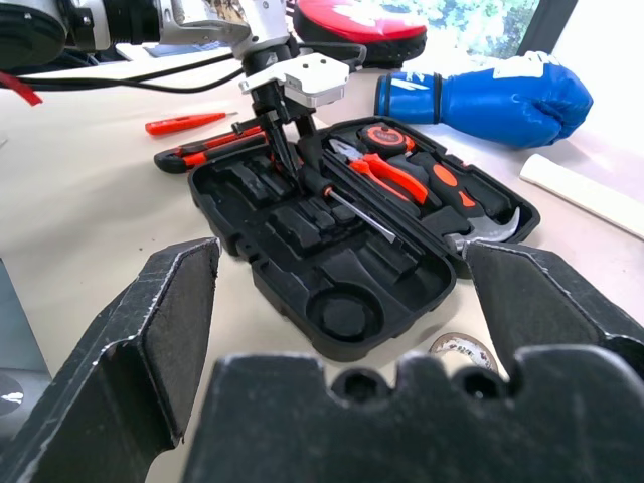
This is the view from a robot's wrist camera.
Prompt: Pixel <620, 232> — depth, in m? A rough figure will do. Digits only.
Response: 0.39

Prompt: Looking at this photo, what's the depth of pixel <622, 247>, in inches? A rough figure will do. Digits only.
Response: 15

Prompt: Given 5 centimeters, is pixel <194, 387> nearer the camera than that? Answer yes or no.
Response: No

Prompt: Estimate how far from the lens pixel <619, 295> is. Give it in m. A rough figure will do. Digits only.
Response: 0.33

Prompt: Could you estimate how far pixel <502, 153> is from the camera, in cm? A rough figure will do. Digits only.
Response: 52

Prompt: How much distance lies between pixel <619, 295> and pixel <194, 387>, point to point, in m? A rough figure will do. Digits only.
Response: 0.37

